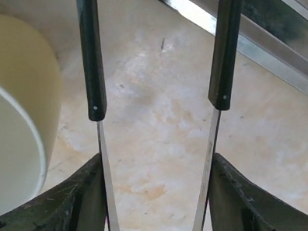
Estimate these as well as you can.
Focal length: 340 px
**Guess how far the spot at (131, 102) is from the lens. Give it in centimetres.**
23.6 cm

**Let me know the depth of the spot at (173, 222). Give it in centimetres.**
29.9 cm

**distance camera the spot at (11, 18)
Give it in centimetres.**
18.8 cm

